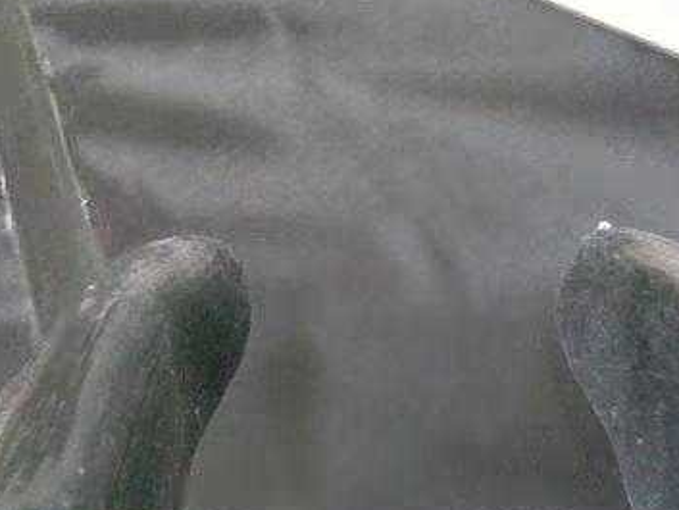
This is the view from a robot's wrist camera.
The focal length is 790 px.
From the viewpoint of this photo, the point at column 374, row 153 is 13.6 centimetres away.
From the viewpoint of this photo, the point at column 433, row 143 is 13.3 centimetres away.
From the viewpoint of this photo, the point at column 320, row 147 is 14.0 centimetres away.
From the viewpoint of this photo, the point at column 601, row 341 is 9.1 centimetres away.
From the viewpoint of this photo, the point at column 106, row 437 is 6.2 centimetres away.
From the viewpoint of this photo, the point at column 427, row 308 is 12.1 centimetres away.
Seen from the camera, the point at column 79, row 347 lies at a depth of 7.0 centimetres.
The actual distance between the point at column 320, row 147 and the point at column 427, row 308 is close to 3.8 centimetres.
